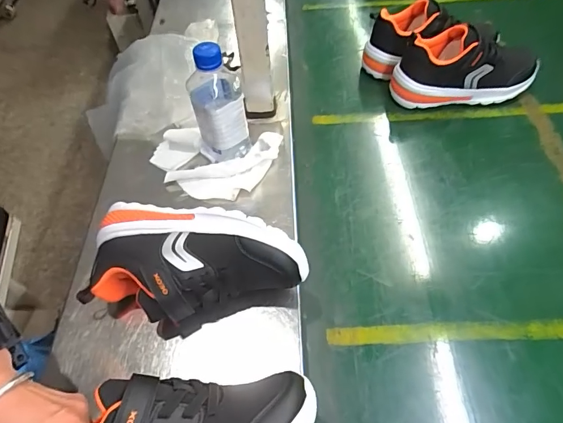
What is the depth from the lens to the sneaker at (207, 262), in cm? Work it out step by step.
Edge pixels: (94, 259), (309, 271)
Physical size across the line of sight ≈ 22.4 cm
Size in the image = √((309 − 94)² + (271 − 259)²) = 215 px
Focal length ≈ 410 px
Distance = focal length × physical size ÷ size in the image = 410 × 22.4 ÷ 215 = 42.7 cm
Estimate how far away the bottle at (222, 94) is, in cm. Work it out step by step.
Edge pixels: (203, 41), (232, 158)
Physical size across the line of sight ≈ 15.7 cm
Size in the image = √((232 − 203)² + (158 − 41)²) = 121 px
Distance = focal length × physical size ÷ size in the image = 410 × 15.7 ÷ 121 = 53.2 cm
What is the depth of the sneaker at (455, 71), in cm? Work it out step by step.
Edge pixels: (392, 71), (539, 64)
Physical size across the line of sight ≈ 22.5 cm
Size in the image = √((539 − 392)² + (71 − 64)²) = 147 px
Distance = focal length × physical size ÷ size in the image = 410 × 22.5 ÷ 147 = 62.8 cm
